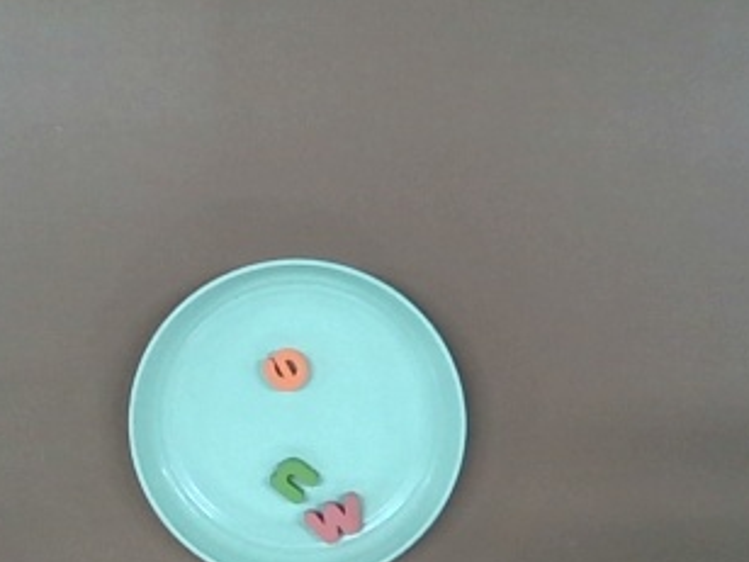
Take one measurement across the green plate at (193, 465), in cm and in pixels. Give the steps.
Actual span ≈ 20.0 cm
Edges: (127, 423), (468, 423)
Span in pixels = 468 - 127 = 341 px
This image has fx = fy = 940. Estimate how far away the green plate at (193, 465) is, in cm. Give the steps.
Distance = focal length × actual span / span in pixels = 940 × 20.0 / 341 = 55.1 cm
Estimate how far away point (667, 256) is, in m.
0.56
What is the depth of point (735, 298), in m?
0.56
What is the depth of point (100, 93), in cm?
55.2
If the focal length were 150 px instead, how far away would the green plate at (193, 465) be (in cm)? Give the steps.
Distance = focal length × actual span / span in pixels = 150 × 20.0 / 341 = 8.8 cm
